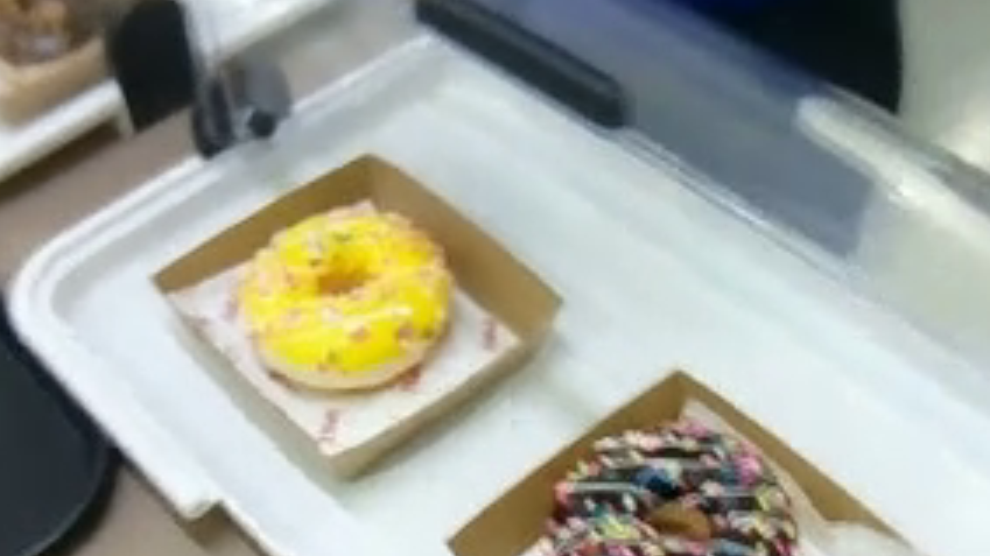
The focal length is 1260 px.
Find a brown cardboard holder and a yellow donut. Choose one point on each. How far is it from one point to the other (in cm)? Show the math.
Brown cardboard holder: at (515, 298), depth ≈ 55.9 cm
Yellow donut: at (351, 291), depth ≈ 54.3 cm
Offset in the image plane ≈ 7.1 cm
Depth offset = 55.9 - 54.3 = 1.6 cm
Total distance = sqrt(offset in the image plane^2 + depth offset^2) = sqrt(7.1^2 + 1.6^2) = 7.3 cm
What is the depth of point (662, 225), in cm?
61.5
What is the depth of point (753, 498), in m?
0.474
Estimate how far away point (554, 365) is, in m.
0.562
